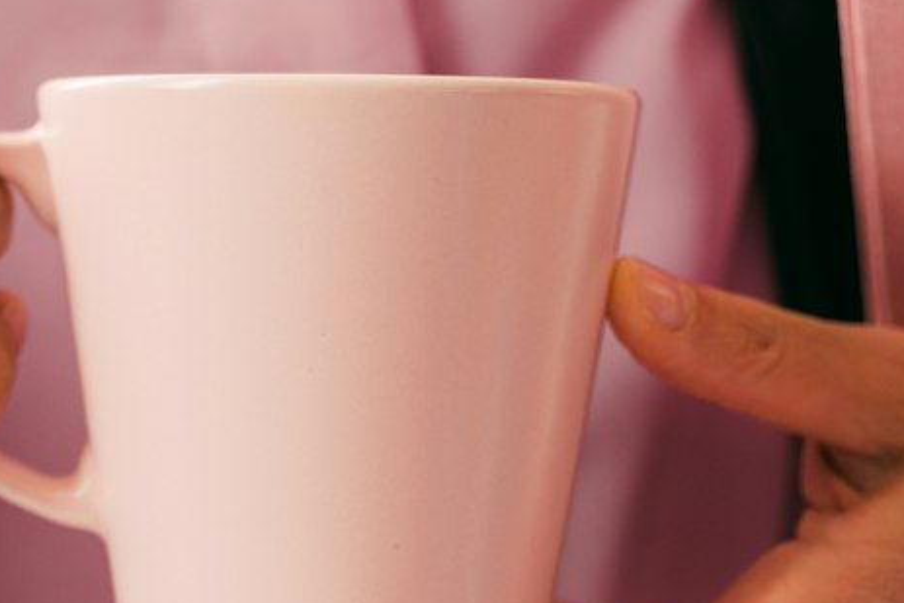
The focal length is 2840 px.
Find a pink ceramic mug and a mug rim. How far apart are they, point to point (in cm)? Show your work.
Pink ceramic mug: pixel (323, 369), depth ≈ 40.1 cm
Mug rim: pixel (338, 84), depth ≈ 38.6 cm
Offset across the image ≈ 4.0 cm
Depth offset = 40.1 − 38.6 = 1.5 cm
Total distance = √(offset across the image² + depth offset²) = √(4.0² + 1.5²) = 4.3 cm
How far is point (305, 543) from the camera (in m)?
0.408
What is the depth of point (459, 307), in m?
0.401
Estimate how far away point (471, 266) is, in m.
0.400
